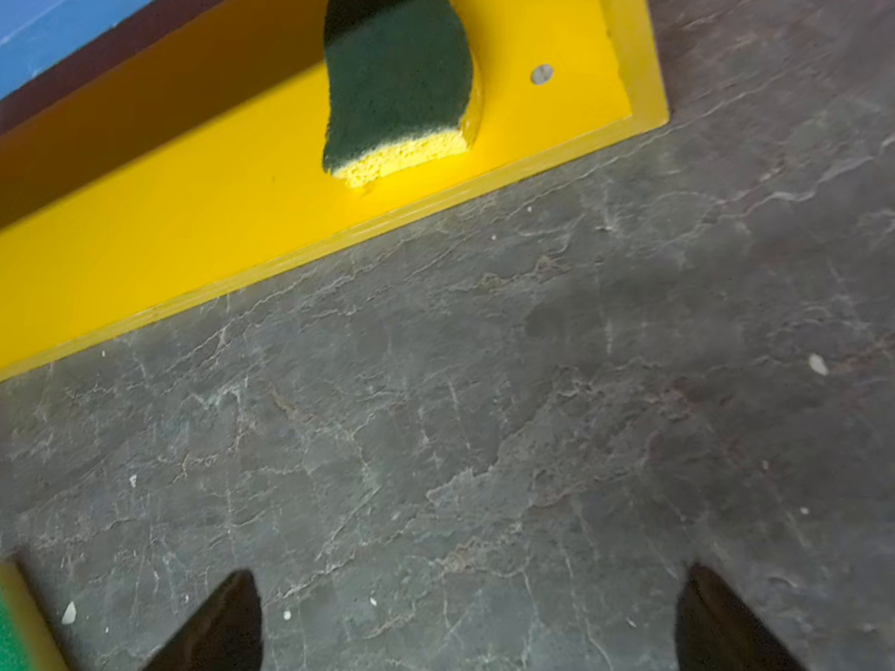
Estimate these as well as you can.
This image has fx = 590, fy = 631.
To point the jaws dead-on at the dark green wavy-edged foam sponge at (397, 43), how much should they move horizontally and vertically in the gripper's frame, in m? 0.03 m left and 0.06 m up.
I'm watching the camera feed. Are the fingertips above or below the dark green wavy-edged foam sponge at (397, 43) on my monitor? Below.
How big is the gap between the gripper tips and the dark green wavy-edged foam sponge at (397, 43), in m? ~0.22 m.
